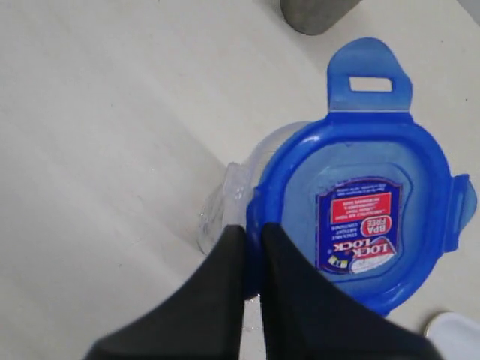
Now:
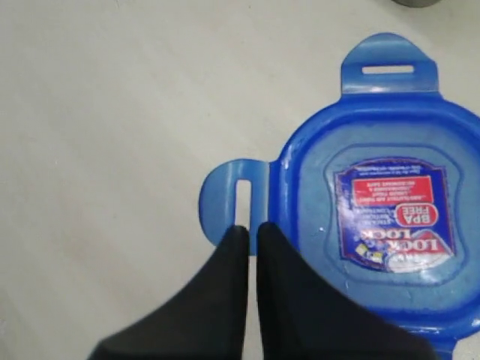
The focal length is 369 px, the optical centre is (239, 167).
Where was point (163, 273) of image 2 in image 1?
[55, 279]
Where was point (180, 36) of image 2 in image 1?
[79, 21]
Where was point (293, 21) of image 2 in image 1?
[200, 29]
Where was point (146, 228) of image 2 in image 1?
[34, 230]
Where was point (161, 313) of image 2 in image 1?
on the gripper
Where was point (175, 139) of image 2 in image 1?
[72, 133]
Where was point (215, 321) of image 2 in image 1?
on the gripper
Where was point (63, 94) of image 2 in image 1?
out of view
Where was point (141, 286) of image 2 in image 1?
[26, 295]
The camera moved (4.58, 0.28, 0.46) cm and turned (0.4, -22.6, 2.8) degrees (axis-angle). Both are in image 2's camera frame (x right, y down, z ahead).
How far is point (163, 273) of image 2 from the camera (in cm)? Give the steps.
Same point in image 1: (55, 279)
Lens distortion: small
Without the rotation = (55, 279) rotated by (-0.4, 22.6, -2.8) degrees = (219, 275)
Parallax in x = 219 - 163 = 56 px
Pixels from centre = 219 - 239 = -20 px
Depth = (focal length * move right - pixels from centre * move ahead) / parallax = (369 * 4.58 - (-20) * 0.46) / 56 = (1690.02 - (-9.2)) / 56 = 1699.22 / 56 = 30.3 cm
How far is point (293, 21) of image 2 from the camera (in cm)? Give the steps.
Same point in image 1: (200, 29)
Lens distortion: small
Without the rotation = (200, 29) rotated by (-0.4, 22.6, -2.8) degrees = (342, 26)
Parallax in x = 342 - 293 = 49 px
Pixels from centre = 342 - 239 = 103 px
Depth = (focal length * move right - pixels from centre * move ahead) / parallax = (369 * 4.58 - 103 * 0.46) / 49 = (1690.02 - 47.38) / 49 = 1642.64 / 49 = 33.5 cm
